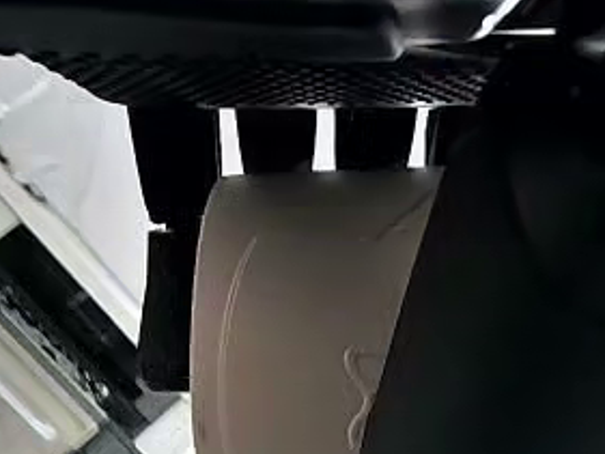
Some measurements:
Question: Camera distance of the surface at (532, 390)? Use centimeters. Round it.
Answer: The camera sees the surface at (532, 390) at a depth of 7cm.

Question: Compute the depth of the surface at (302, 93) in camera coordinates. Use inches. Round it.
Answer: Along the camera's viewing axis, the surface at (302, 93) is 3in out.

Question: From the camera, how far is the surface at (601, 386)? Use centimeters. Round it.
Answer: Along the camera's viewing axis, the surface at (601, 386) is 6cm out.

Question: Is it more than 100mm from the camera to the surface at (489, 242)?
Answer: no

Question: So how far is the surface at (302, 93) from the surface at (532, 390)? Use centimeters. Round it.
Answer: A straight line from the surface at (302, 93) to the surface at (532, 390) would be 5cm long.

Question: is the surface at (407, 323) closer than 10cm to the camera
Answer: yes

